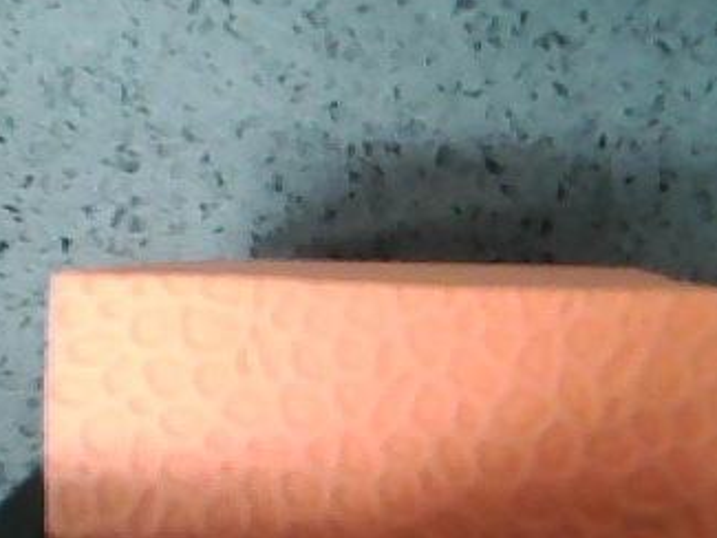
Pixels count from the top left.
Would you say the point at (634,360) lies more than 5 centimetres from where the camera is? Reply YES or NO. YES
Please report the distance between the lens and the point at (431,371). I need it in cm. Measured from the camera, the point at (431,371) is 9.0 centimetres away.
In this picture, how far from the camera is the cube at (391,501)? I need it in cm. The cube at (391,501) sits 8.9 centimetres from the camera.
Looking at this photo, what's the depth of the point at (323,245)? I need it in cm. The z-distance from the camera to the point at (323,245) is 16.4 centimetres.
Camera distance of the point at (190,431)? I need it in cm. The camera is separated from the point at (190,431) by 9.0 centimetres.
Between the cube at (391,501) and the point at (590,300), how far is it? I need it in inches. The estimated distance from the cube at (391,501) to the point at (590,300) is 0.9 inches.
